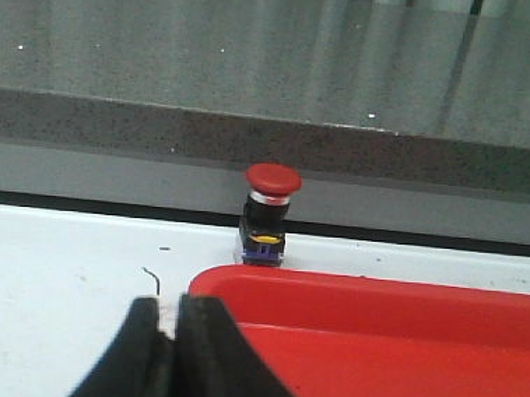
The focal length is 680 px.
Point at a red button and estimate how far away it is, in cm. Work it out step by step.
Pixel: (273, 179)
Edges: (246, 176), (301, 182)
Span in pixels = √((301 - 246)² + (182 - 176)²) = 55 px
Actual span ≈ 3.8 cm
Distance from the camera = focal length · actual span / span in pixels = 680 · 3.8 / 55 = 47.0 cm
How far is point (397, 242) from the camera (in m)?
0.574
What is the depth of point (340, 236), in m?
0.573
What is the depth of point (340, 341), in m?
0.431
